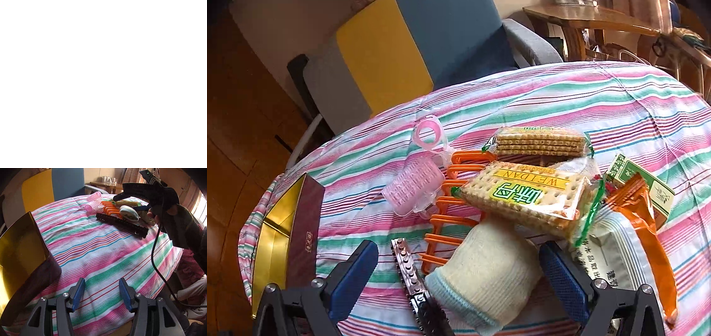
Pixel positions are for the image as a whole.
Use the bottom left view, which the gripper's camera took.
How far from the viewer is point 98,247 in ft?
0.527

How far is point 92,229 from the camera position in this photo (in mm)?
193

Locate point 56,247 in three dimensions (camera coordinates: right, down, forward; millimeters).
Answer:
(-98, -24, 153)

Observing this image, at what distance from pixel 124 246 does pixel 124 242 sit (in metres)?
0.013

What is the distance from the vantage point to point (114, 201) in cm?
24.9

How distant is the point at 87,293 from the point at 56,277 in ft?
0.191

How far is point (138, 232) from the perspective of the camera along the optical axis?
0.189 metres

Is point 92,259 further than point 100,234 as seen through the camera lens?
No

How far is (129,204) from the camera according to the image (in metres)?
0.222

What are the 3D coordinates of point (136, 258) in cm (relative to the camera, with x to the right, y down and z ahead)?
(7.2, 0.0, 15.6)

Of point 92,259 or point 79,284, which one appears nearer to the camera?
point 79,284

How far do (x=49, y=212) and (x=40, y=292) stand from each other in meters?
0.297

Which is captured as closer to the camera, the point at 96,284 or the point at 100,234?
the point at 96,284

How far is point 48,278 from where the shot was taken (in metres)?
0.095

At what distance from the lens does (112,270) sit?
0.137 m

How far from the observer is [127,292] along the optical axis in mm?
83

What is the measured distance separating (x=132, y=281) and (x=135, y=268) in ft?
0.088

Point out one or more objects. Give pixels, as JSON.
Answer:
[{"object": "gold-lined container", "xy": [21, 250]}]
